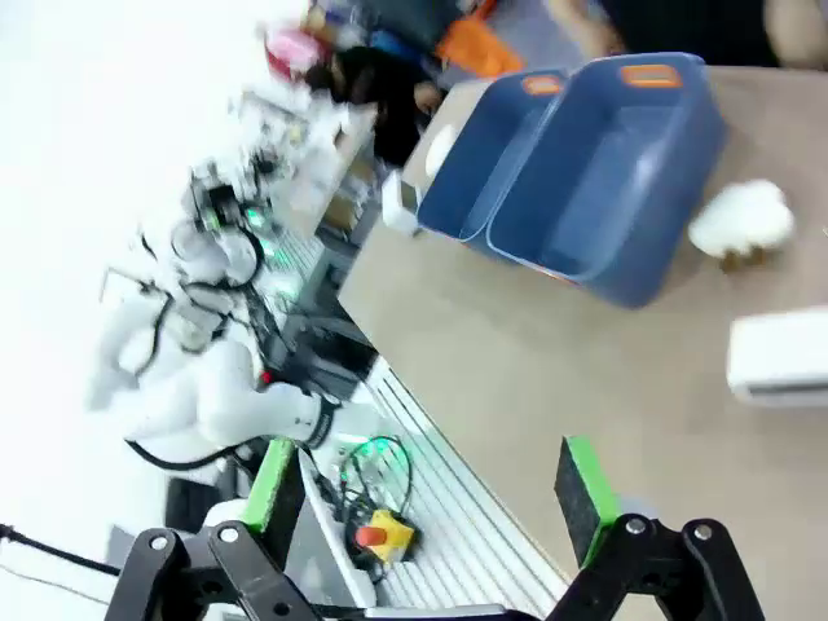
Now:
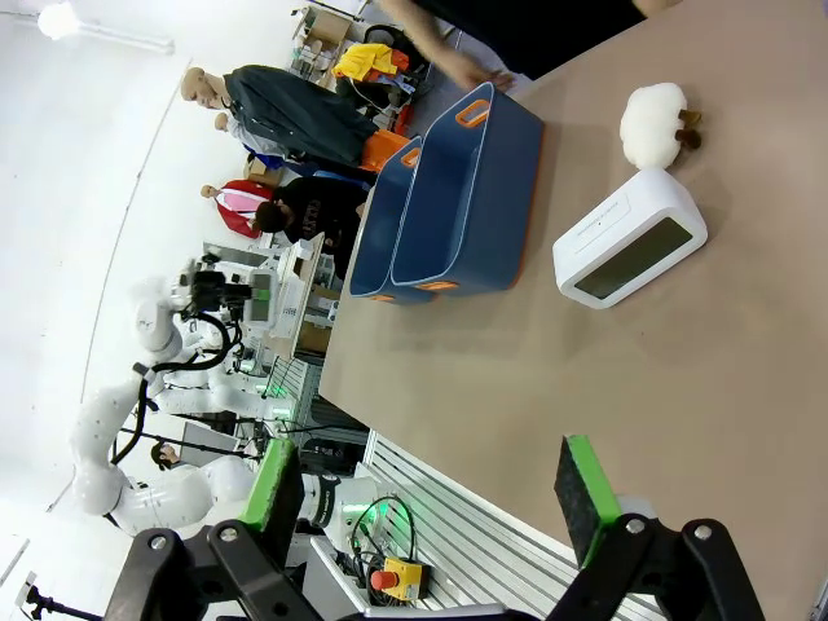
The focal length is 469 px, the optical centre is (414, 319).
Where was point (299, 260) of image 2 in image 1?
[342, 134]
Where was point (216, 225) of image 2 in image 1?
[259, 71]
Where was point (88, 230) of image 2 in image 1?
[124, 54]
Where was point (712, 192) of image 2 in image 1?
out of view
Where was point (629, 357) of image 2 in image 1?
[758, 475]
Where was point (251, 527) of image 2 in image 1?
on the gripper
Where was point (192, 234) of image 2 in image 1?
[231, 75]
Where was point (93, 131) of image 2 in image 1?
out of view
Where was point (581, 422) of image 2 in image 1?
[678, 515]
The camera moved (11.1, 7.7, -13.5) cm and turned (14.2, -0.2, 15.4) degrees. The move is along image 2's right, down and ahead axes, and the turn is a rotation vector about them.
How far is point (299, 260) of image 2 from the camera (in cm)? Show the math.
Match in image 1: (342, 134)
Lens distortion: too large to triangulate
Depth by eye: about 223.5 cm
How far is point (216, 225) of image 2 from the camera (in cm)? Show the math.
Match in image 1: (259, 71)
Lens distortion: too large to triangulate
Depth by eye: about 460.8 cm
